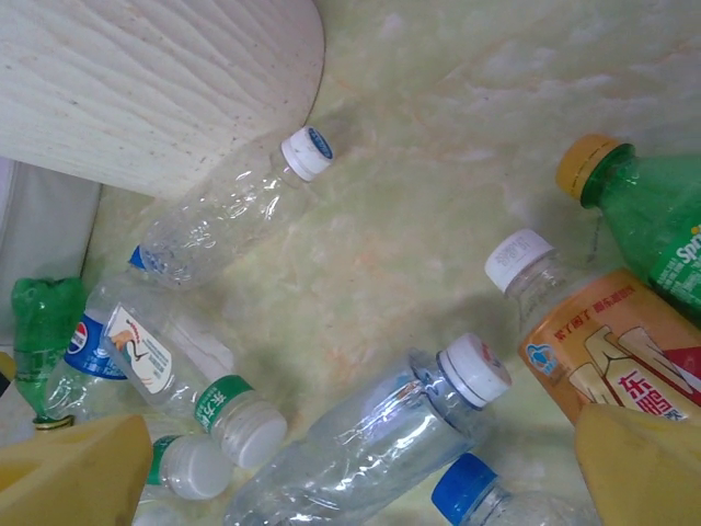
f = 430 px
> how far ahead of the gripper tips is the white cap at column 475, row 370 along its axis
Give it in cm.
About 8.3 cm
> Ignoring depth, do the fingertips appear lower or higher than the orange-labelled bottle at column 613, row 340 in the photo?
Lower
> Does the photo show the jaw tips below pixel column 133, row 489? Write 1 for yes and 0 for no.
0
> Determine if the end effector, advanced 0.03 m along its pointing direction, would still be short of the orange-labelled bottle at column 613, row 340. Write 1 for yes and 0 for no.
1
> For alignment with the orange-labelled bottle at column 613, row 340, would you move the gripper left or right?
Right
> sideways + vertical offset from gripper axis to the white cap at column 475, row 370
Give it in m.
Right: 0.053 m, down: 0.051 m
